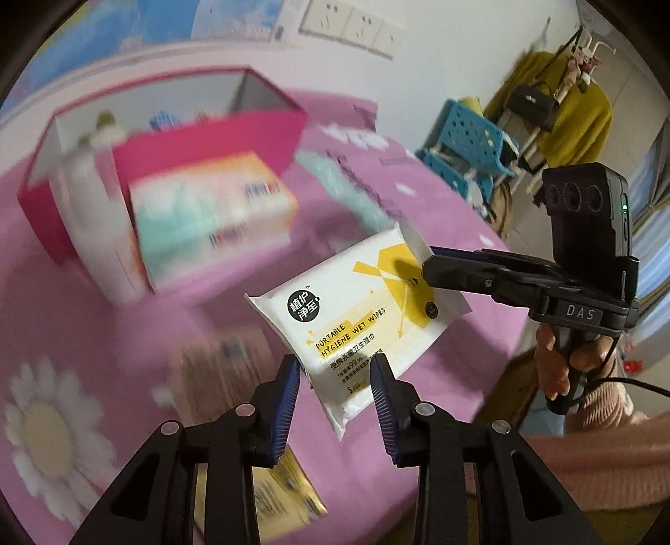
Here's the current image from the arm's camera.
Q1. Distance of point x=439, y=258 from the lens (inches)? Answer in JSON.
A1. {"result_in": 5.6}

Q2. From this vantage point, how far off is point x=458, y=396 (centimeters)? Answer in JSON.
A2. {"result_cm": 20.5}

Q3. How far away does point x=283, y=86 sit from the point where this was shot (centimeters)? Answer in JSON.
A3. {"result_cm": 34.8}

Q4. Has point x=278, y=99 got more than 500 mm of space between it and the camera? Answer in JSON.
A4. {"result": false}

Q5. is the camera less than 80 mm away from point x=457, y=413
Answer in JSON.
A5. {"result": false}

